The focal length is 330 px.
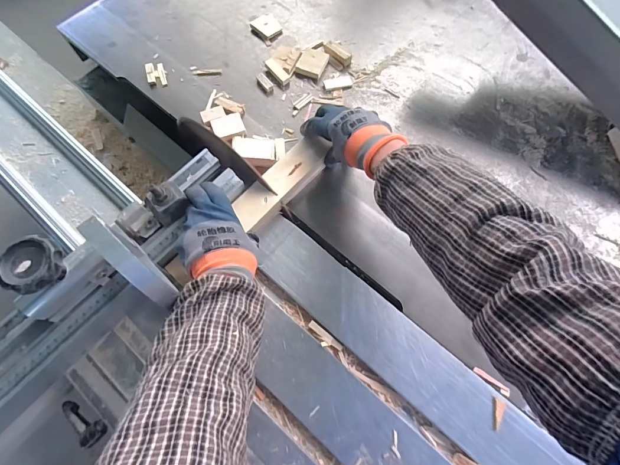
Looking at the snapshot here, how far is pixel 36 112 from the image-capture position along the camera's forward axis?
2.254 ft

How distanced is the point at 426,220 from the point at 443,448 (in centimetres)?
30.6

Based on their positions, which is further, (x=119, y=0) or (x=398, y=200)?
(x=119, y=0)

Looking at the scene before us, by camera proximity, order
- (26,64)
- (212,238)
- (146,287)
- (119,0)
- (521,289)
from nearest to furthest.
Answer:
(521,289) → (146,287) → (212,238) → (119,0) → (26,64)

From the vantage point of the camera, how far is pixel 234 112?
22.66 inches

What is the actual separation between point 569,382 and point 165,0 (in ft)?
2.91

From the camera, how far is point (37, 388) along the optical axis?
40.3 cm

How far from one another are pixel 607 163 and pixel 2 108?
3.866 ft

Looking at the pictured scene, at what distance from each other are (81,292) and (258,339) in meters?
0.23

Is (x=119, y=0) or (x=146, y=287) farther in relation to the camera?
(x=119, y=0)

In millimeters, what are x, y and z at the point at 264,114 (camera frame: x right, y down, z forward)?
(-81, -209, 585)

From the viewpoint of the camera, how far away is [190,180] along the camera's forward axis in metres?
0.46

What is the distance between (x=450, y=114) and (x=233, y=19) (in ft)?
1.54

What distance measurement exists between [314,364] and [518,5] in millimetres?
605

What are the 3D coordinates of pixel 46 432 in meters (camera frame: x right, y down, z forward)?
(-0.372, 0.282, 0.466)

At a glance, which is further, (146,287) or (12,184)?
(12,184)

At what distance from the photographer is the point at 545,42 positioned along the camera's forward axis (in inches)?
20.15

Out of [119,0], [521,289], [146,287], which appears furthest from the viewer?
[119,0]

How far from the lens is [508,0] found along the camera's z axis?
19.68 inches

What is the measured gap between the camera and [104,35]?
0.65m

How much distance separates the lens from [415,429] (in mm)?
418

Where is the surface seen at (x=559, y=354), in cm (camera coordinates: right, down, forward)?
(15.5, 7.6, 20.5)

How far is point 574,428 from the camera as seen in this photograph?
19.7cm
